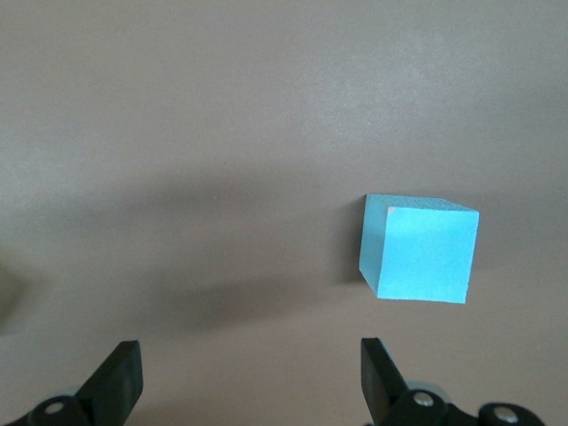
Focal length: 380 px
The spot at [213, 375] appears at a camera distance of 31.8 cm.
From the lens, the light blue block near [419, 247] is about 23.8 cm away.
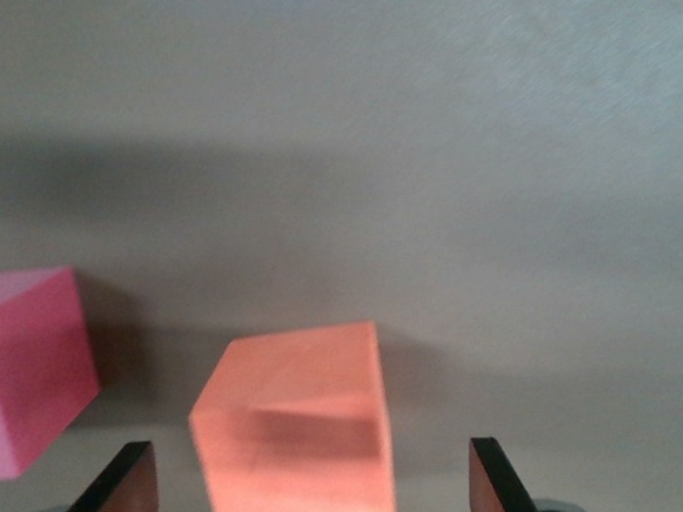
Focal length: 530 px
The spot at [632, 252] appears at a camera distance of 21.5 cm.
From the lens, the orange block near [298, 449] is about 17.1 cm away.
